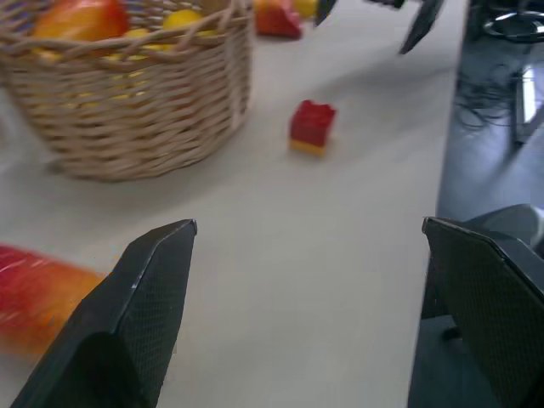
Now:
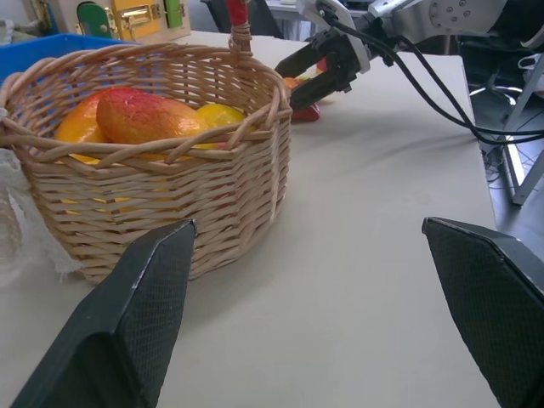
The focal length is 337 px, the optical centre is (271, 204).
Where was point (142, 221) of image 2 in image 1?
[105, 116]
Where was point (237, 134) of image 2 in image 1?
[187, 37]
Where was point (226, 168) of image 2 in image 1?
[179, 70]
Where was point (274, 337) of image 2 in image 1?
[224, 224]
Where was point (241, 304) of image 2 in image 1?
[200, 198]
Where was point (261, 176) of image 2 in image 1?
[216, 81]
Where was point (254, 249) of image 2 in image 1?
[218, 154]
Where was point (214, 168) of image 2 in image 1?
[167, 69]
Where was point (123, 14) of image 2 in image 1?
out of view
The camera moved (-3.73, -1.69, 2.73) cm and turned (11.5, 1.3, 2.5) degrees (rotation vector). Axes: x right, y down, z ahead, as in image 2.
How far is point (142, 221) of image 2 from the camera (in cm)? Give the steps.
Same point in image 1: (105, 116)
Lens distortion: small
With the camera's turn undone = (105, 116) rotated by (-11.5, -1.3, -2.5) degrees = (98, 192)
Parallax in x = 98 - 142 = -44 px
Pixels from centre = 98 - 271 = -173 px
Depth = (focal length * move right - pixels from centre * move ahead) / parallax = (337 * (-3.73) - (-173) * 2.73) / (-44) = (-1257.01 - (-472.29)) / (-44) = -784.72 / (-44) = 17.8 cm
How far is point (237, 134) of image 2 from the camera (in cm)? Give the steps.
Same point in image 1: (187, 37)
Lens distortion: small
With the camera's turn undone = (187, 37) rotated by (-11.5, -1.3, -2.5) degrees = (180, 117)
Parallax in x = 180 - 237 = -57 px
Pixels from centre = 180 - 271 = -91 px
Depth = (focal length * move right - pixels from centre * move ahead) / parallax = (337 * (-3.73) - (-91) * 2.73) / (-57) = (-1257.01 - (-248.43)) / (-57) = -1008.58 / (-57) = 17.7 cm
